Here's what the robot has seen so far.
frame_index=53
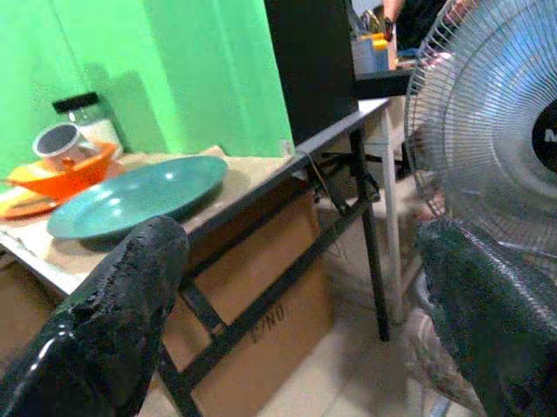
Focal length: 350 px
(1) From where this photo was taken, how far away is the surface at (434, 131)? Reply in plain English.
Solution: The surface at (434, 131) has a depth from the camera of 46.7cm.
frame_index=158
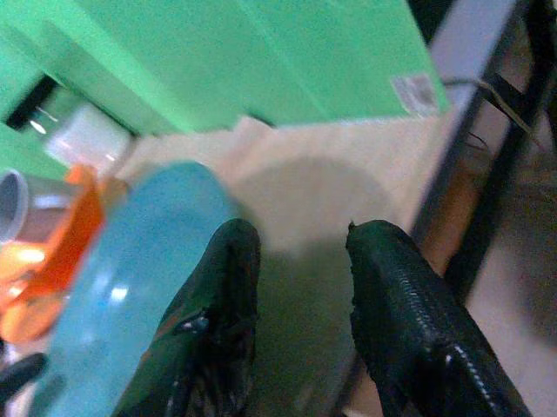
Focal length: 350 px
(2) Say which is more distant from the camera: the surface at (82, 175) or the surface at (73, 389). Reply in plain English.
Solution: Of the surface at (82, 175) and the surface at (73, 389), the camera is farther from the surface at (82, 175).
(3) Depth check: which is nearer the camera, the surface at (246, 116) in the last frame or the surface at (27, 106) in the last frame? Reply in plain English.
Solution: Of the surface at (246, 116) in the last frame and the surface at (27, 106) in the last frame, the one in front from the camera's view is the surface at (246, 116) in the last frame.
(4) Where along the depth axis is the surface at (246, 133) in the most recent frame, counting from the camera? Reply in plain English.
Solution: The camera's distance to the surface at (246, 133) in the most recent frame comes out to 29.5cm.
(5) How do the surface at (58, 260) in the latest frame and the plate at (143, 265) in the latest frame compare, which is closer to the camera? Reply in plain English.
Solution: The nearer to the camera, of the surface at (58, 260) in the latest frame and the plate at (143, 265) in the latest frame, is the plate at (143, 265) in the latest frame.
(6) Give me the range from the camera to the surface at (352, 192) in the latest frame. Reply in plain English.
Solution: From where the picture was taken, the surface at (352, 192) in the latest frame is about 19.9cm away.
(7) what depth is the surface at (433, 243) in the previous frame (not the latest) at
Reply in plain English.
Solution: Relative to the camera, the surface at (433, 243) in the previous frame (not the latest) sits at a depth of 8.8cm.
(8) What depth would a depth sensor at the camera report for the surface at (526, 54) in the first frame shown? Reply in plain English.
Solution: The scene depth at the surface at (526, 54) in the first frame shown is 37.3cm.
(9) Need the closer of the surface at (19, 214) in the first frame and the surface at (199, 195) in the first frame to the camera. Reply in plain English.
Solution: Looking at the surface at (19, 214) in the first frame and the surface at (199, 195) in the first frame, what sits nearer the lens is the surface at (199, 195) in the first frame.
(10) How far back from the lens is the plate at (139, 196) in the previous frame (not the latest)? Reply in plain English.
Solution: By my estimate, the plate at (139, 196) in the previous frame (not the latest) is 51.1cm from the camera.
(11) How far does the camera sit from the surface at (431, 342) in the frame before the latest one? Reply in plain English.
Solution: From the lens, the surface at (431, 342) in the frame before the latest one is about 52.4cm away.
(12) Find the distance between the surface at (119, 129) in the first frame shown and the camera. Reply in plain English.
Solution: The distance from the camera to the surface at (119, 129) in the first frame shown is 84.6cm.
